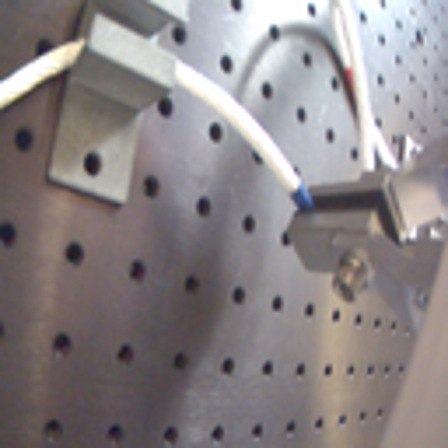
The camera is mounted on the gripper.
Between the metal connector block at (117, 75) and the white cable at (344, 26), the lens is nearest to the metal connector block.
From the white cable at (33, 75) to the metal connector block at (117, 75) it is 1.1 inches.
